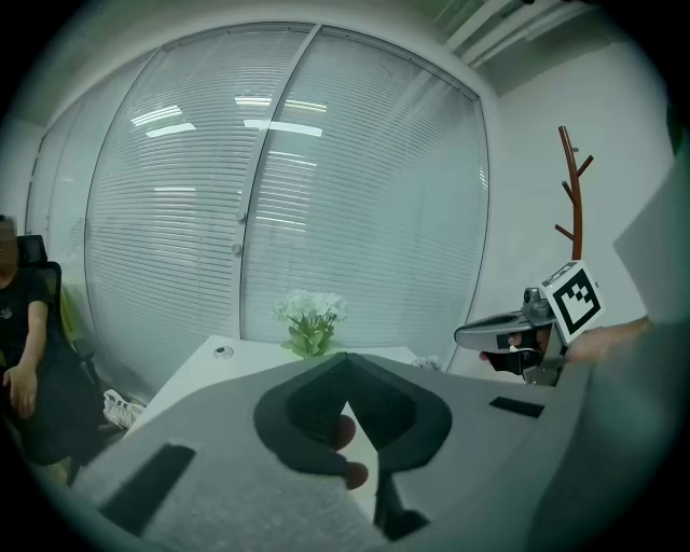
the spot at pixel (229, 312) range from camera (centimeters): 50.5
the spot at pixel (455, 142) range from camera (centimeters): 60.4
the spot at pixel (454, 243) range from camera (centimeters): 68.2
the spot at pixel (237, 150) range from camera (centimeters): 42.2
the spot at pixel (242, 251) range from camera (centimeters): 48.0
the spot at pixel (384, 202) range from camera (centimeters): 57.9
